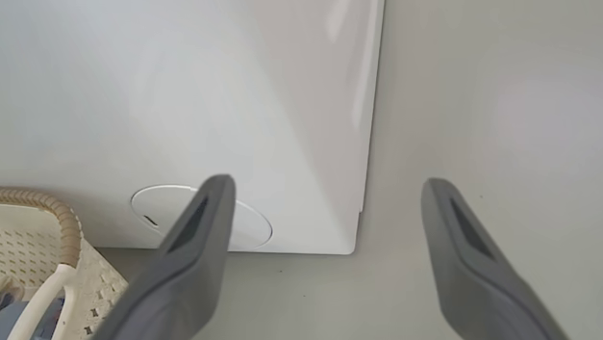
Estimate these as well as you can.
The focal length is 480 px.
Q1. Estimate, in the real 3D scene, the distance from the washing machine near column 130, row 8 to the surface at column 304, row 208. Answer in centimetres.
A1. 17.2 cm

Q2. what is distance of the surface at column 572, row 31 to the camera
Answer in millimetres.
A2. 467 mm

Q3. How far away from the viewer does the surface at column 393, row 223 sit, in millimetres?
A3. 405 mm

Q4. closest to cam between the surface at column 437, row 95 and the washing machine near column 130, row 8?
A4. The washing machine near column 130, row 8

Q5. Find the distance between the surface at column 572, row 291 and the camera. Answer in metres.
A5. 0.336 m

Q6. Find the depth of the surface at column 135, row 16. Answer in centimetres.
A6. 19.7 cm

